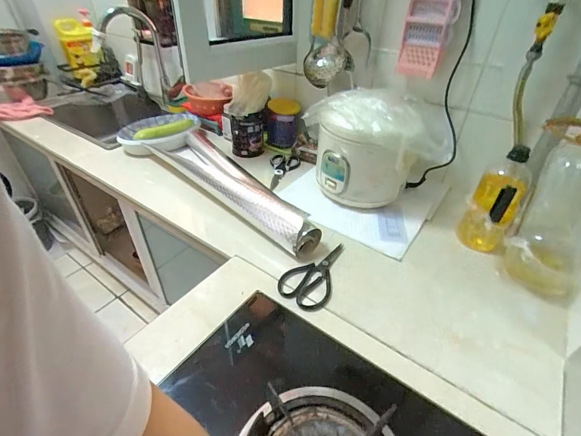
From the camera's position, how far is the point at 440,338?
0.52 metres

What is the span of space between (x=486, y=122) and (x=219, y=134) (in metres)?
0.79

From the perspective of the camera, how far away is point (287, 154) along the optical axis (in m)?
1.00

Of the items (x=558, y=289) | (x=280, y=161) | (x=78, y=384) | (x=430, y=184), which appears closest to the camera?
(x=78, y=384)

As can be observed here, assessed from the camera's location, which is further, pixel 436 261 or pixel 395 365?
pixel 436 261

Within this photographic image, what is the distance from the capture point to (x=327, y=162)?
74.0 centimetres

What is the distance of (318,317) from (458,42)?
0.68 m

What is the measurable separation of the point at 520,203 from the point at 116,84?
155.8 cm

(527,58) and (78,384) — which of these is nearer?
(78,384)

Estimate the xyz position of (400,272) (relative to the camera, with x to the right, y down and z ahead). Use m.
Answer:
(0.216, 0.108, 0.632)

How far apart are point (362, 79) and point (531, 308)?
24.97 inches

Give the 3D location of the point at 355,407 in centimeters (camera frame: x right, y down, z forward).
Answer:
(8.6, 25.0, 42.2)

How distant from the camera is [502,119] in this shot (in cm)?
73.1

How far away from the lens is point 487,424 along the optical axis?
1.359ft

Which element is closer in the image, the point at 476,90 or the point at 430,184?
the point at 476,90

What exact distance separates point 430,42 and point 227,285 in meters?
0.70

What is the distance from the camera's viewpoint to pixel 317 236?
0.64 meters

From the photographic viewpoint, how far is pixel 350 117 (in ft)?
2.17

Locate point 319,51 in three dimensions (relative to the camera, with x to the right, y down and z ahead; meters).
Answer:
(0.078, -0.456, 0.875)

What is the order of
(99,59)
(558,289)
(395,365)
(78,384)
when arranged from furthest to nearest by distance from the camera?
1. (99,59)
2. (558,289)
3. (395,365)
4. (78,384)

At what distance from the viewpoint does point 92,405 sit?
0.565 feet

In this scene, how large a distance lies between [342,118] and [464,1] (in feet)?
1.17

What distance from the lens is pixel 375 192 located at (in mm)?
749
